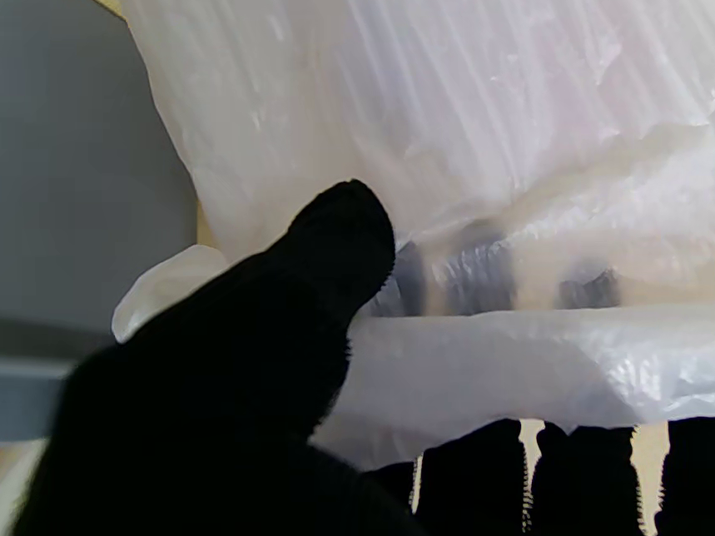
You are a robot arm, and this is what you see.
Relative to the camera, pixel (x=51, y=21) sits at a depth of 11.7 inches.
Pixel (x=11, y=42) is at a depth of 10.9 inches.
The camera sees pixel (x=37, y=25) at a depth of 11.5 inches.
